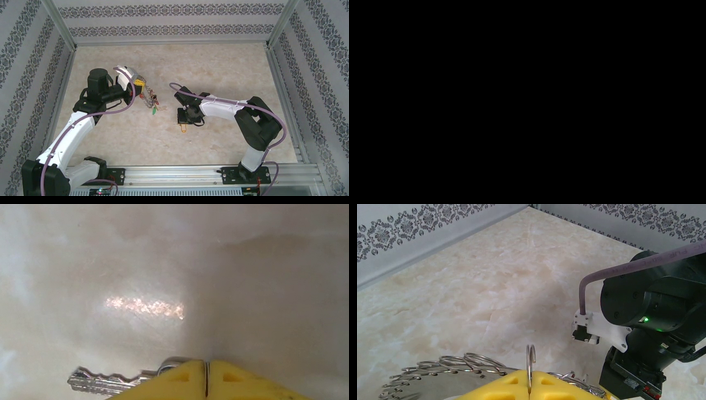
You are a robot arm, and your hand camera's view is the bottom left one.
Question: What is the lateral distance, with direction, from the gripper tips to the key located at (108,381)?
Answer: Left by 0.033 m.

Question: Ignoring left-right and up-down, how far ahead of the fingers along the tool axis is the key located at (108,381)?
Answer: 0.011 m.

